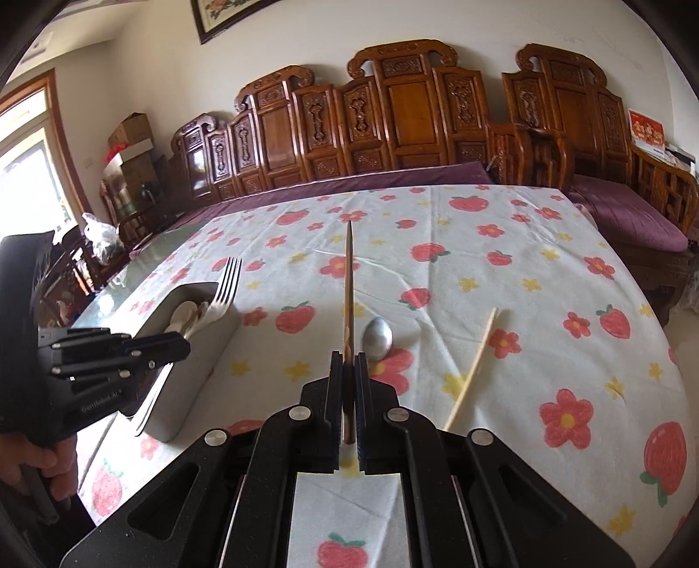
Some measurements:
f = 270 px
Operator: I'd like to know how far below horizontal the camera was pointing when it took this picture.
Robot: 36°
